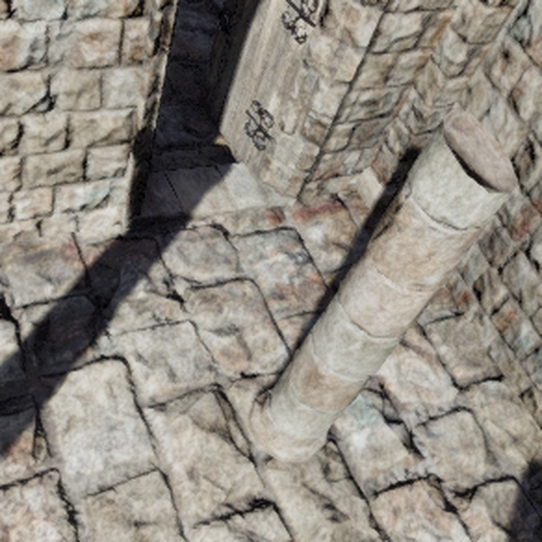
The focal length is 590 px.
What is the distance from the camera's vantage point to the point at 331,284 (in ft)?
22.4

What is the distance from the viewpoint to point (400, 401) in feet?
19.9

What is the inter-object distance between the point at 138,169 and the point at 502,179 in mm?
3881

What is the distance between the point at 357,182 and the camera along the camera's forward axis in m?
7.78

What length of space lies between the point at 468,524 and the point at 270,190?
4.29 m

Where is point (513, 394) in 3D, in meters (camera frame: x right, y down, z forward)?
(2.64, 1.39, 6.52)

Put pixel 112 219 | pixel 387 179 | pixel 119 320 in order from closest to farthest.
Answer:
1. pixel 119 320
2. pixel 112 219
3. pixel 387 179

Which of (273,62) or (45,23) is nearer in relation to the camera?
(45,23)

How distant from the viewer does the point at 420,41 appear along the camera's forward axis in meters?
6.32

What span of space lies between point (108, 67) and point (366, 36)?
241cm

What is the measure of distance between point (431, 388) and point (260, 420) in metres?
2.06

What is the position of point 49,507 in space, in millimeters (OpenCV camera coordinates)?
(-1788, 1915, 4510)

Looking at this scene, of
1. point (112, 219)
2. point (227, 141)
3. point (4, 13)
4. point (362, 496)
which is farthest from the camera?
point (227, 141)

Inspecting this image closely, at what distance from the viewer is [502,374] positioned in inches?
262

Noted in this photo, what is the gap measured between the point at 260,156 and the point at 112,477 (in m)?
4.13

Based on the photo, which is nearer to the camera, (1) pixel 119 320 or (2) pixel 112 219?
(1) pixel 119 320

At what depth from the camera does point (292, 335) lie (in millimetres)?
6216

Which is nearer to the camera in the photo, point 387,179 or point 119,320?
point 119,320

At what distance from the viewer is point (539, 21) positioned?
230 inches

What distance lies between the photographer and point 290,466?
5268 mm

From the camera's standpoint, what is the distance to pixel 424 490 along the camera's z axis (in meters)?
5.50

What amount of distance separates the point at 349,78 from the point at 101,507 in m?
4.65

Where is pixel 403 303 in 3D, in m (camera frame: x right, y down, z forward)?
(0.79, 0.22, 3.62)
